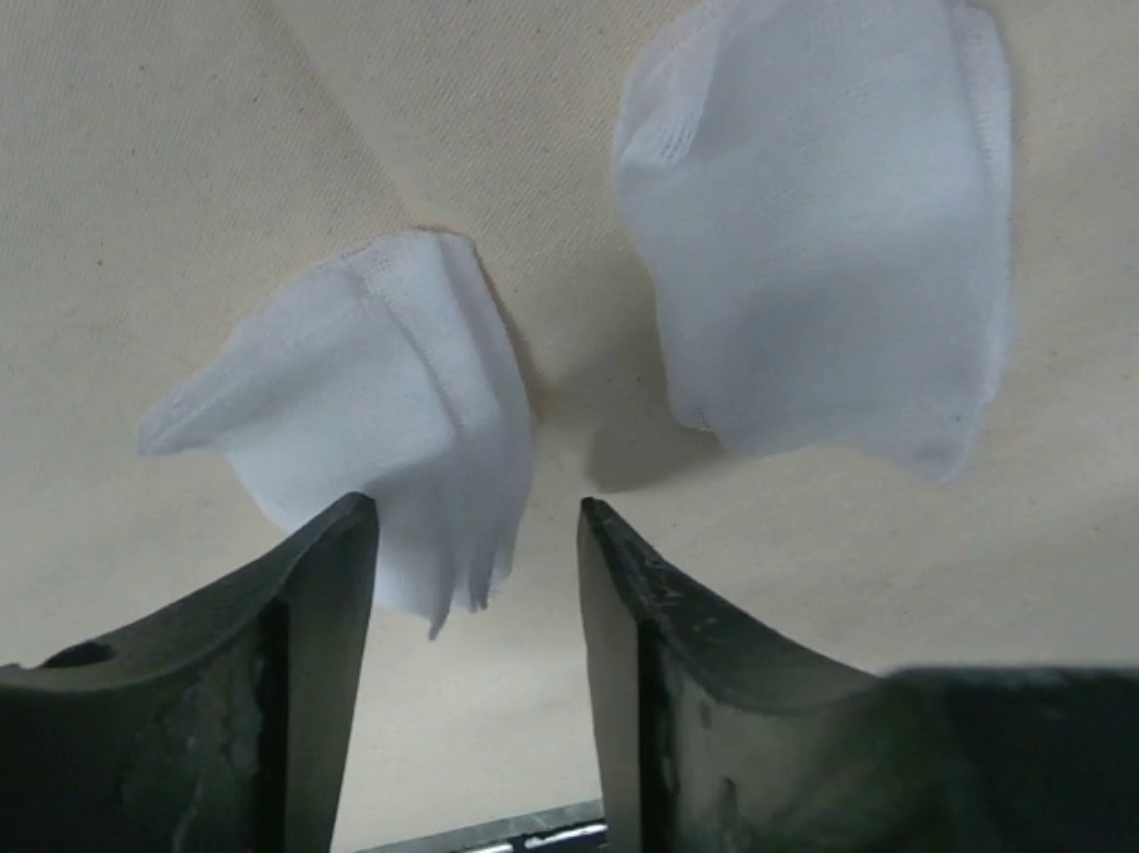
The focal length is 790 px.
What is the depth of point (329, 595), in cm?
11.0
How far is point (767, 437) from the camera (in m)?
0.142
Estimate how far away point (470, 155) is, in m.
0.123
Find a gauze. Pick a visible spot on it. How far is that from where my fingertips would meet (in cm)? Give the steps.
Where the fingertips would meet: at (475, 511), depth ≈ 14.9 cm
Gauze: at (815, 136), depth ≈ 11.7 cm
Ahead = object depth - fingertip depth = 11.7 - 14.9 = -3.2 cm
Right of the fingertips ≈ 5.2 cm
Down from the fingertips ≈ -5.9 cm
Distance = √(ahead² + right² + down²) = √((-3.2)² + 5.2² + (-5.9)²) = 8.5 cm
